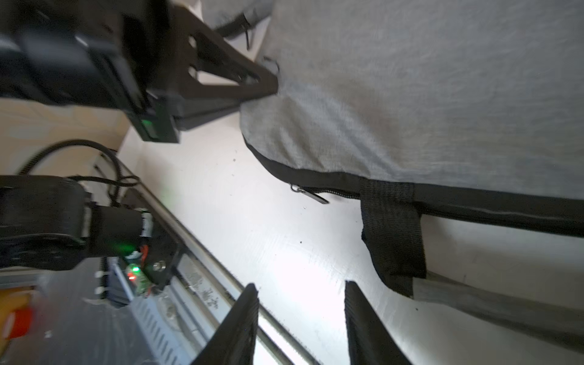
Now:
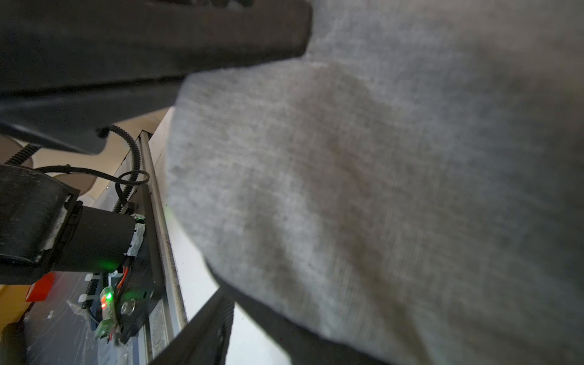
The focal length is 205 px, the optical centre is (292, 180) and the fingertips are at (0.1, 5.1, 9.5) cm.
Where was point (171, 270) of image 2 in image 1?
[186, 234]
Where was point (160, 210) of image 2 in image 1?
[158, 203]
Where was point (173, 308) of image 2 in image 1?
[198, 252]
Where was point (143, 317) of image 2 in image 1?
[171, 271]
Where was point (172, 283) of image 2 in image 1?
[191, 240]
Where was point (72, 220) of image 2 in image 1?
[95, 215]
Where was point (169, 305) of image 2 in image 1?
[194, 252]
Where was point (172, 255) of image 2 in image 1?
[183, 226]
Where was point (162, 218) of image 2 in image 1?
[162, 207]
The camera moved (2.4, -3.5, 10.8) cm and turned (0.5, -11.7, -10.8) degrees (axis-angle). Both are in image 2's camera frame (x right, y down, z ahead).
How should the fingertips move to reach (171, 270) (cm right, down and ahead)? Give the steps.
In image 1: (186, 234)
Lens distortion: small
Without the rotation = (186, 234) rotated by (-0.5, 11.7, 10.8) degrees = (227, 216)
Shift in x = 227 - 171 = 56 px
Pixels from centre = 227 - 292 = -65 px
Depth = (focal length * move right - pixels from centre * move ahead) / shift = (205 * 2.4 - (-65) * 10.8) / 56 = (492 - (-702)) / 56 = 1194 / 56 = 21.3 cm
Right of the camera ~ -12.6 cm
Down from the camera ~ 8.7 cm
From the fingertips = (right, down, depth) - fingertips = (-12.6, 8.7, 21.3) - (0.1, 5.1, 9.5) = (-12.7, 3.6, 11.8) cm
Is that point where the fingertips would close? no
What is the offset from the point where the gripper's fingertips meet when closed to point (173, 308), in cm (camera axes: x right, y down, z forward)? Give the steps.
In image 1: (198, 252)
Lens distortion: small
Without the rotation = (198, 252) rotated by (-0.5, 11.7, 10.8) degrees = (234, 235)
Shift in y = 235 - 308 = -73 px
Pixels from centre = 235 - 180 = 55 px
Depth = (focal length * move down - pixels from centre * move ahead) / shift = (205 * (-3.5) - 55 * 10.8) / (-73) = (-717.5 - 594) / (-73) = -1311.5 / (-73) = 18.0 cm
Right of the camera ~ -10.5 cm
Down from the camera ~ 10.5 cm
From the fingertips = (right, down, depth) - fingertips = (-10.5, 10.5, 18.0) - (0.1, 5.1, 9.5) = (-10.6, 5.4, 8.5) cm
Is that point where the fingertips would close? no
